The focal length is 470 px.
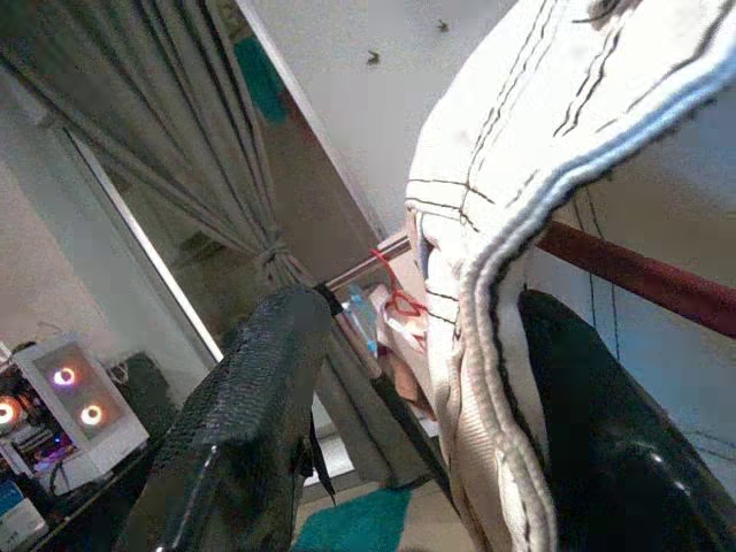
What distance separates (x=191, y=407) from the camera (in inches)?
2.48

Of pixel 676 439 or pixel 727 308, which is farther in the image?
pixel 727 308

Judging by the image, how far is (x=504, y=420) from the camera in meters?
0.06

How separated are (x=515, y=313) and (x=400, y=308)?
67.3cm

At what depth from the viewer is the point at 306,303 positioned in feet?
0.29

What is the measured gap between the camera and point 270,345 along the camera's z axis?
70mm

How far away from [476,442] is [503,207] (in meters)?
0.04

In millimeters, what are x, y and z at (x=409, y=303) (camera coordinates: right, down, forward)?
(61, 42, 706)

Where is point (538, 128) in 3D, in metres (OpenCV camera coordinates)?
(0.025, -0.022, 0.069)

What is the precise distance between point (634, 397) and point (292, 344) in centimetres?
4.9

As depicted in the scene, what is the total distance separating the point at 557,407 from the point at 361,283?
668 mm

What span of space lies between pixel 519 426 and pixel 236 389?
0.04 m

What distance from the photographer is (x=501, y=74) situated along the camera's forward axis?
0.308 ft

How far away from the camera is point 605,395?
0.204 ft

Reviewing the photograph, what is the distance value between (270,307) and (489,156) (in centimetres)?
4.7

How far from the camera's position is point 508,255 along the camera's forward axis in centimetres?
6.1

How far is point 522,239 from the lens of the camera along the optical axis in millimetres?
60

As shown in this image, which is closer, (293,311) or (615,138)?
(615,138)

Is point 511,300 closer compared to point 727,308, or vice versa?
point 511,300

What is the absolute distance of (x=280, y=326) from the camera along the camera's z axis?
75mm

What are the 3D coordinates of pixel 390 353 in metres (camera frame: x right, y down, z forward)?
(0.036, 0.137, 0.817)
